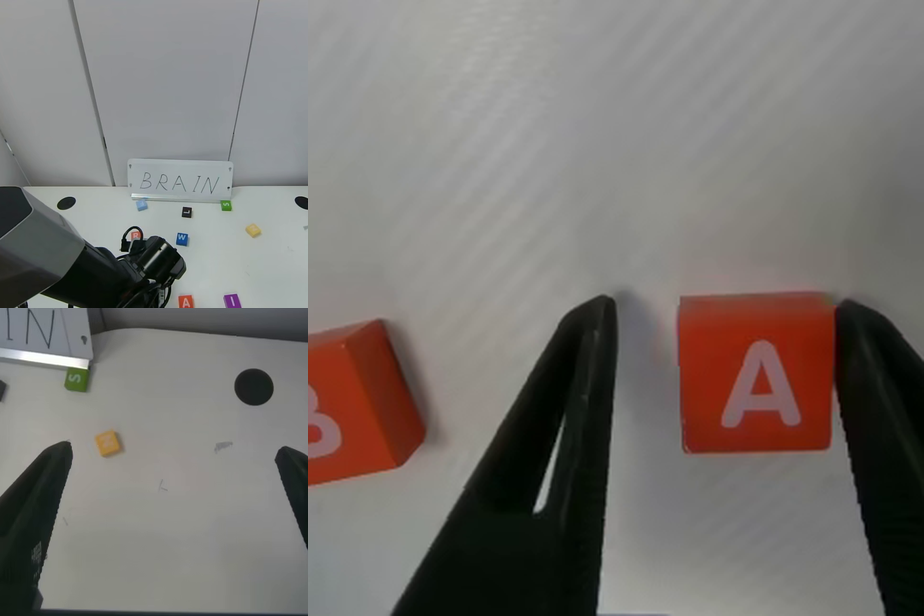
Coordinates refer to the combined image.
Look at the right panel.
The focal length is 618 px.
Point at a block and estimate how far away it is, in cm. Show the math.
Pixel: (759, 373)
Edges: (755, 294), (755, 451)
Span in pixels = 451 - 294 = 157 px
Physical span: about 3.1 cm
Depth = focal length * physical span / span in pixels = 618 * 3.1 / 157 = 12.2 cm
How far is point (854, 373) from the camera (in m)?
0.108
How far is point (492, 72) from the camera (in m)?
0.116
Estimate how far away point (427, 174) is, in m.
0.122
